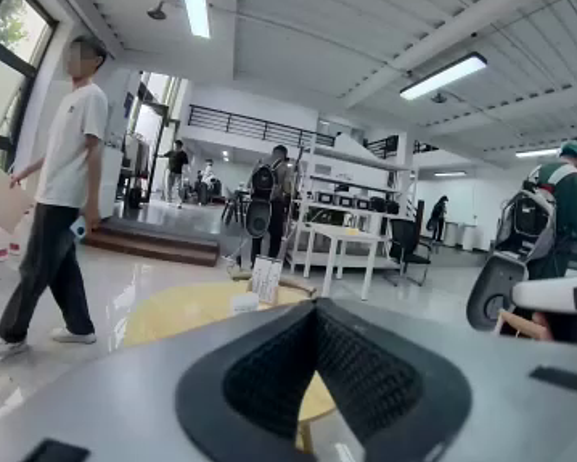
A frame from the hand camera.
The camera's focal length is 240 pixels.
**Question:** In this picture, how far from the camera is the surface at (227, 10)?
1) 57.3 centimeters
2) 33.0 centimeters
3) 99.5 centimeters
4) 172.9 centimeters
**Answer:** 4) 172.9 centimeters

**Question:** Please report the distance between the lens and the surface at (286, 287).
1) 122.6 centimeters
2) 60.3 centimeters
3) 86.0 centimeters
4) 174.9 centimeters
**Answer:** 1) 122.6 centimeters

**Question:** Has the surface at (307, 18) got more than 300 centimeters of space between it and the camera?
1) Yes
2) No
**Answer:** 2) No

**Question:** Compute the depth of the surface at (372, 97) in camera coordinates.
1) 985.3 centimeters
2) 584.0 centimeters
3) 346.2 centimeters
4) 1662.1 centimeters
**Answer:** 3) 346.2 centimeters

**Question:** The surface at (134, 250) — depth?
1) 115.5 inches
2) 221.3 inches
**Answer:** 1) 115.5 inches

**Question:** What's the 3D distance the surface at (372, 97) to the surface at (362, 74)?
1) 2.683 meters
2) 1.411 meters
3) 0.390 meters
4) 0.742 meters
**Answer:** 4) 0.742 meters

